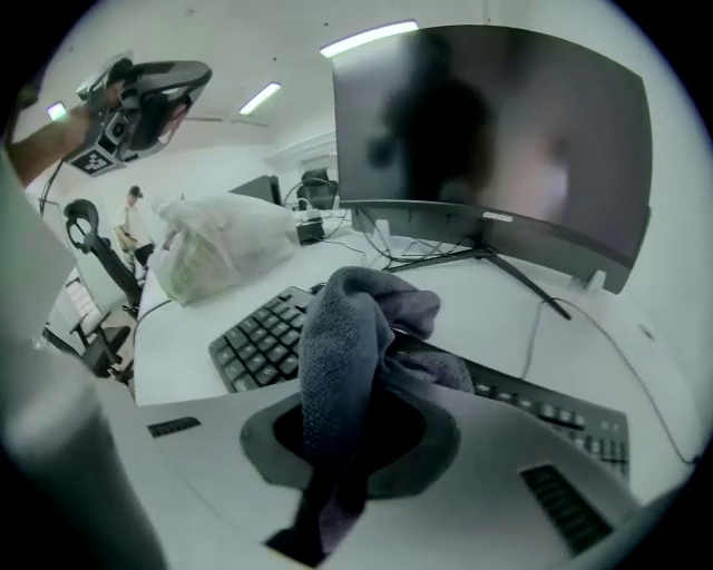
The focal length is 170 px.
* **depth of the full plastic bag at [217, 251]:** 22.4cm.
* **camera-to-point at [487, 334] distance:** 15.6cm.
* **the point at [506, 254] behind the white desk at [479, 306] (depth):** 11.0cm.
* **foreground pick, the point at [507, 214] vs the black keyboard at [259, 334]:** The black keyboard at [259, 334].
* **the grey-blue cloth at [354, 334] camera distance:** 7.4cm.
